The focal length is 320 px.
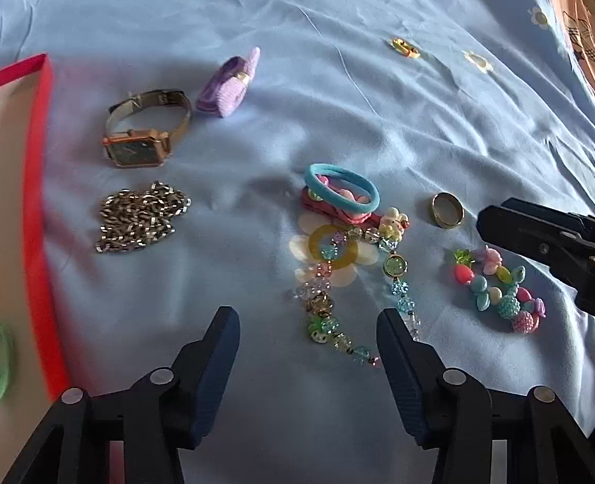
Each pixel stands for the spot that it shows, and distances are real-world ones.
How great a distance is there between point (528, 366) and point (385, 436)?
0.10 metres

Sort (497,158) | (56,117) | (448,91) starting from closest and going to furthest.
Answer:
(56,117), (497,158), (448,91)

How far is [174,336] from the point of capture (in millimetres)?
125

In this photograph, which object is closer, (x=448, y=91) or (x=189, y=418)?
(x=189, y=418)

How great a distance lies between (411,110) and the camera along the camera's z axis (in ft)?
0.70

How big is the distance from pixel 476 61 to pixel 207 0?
31.2 centimetres

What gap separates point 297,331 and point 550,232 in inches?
4.77

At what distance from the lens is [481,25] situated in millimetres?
378

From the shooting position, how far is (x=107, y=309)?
12.4cm

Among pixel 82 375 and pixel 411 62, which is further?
pixel 411 62

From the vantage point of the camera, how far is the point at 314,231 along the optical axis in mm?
163

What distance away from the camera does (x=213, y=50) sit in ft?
0.67

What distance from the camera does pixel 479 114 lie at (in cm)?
23.3

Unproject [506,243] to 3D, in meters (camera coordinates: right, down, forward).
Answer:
(0.098, 0.001, 0.129)

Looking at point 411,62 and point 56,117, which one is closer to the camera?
point 56,117

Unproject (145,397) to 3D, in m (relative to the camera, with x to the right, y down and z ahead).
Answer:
(-0.039, 0.039, 0.068)

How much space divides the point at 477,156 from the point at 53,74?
1.116 ft

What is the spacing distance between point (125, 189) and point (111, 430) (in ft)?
0.43

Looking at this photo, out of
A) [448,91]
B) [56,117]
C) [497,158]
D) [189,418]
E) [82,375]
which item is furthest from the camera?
[448,91]

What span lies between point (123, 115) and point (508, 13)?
24.05 inches

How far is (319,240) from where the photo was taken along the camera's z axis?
161 mm

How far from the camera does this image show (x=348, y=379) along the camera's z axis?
0.411 ft

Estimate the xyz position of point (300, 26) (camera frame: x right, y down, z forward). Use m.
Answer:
(0.002, -0.191, 0.239)
